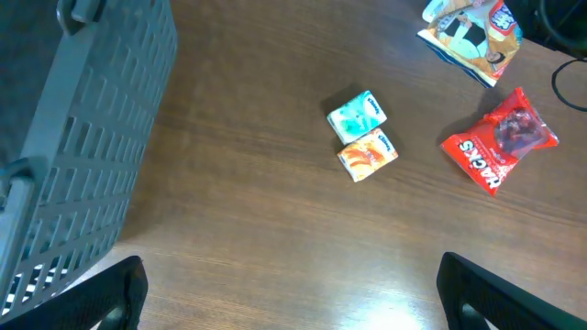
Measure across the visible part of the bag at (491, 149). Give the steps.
Real span ≈ 15.2 cm
Edge pixels: (465, 171), (538, 113)
Span in pixels = √((538 − 465)² + (171 − 113)²) = 93 px
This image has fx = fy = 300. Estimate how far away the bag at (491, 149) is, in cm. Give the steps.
Depth = focal length × real span / span in pixels = 300 × 15.2 / 93 = 49.0 cm
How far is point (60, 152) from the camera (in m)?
0.208
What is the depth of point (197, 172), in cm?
44.1
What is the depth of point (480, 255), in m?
0.491
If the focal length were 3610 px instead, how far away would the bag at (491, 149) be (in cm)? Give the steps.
Depth = focal length × real span / span in pixels = 3610 × 15.2 / 93 = 590.0 cm
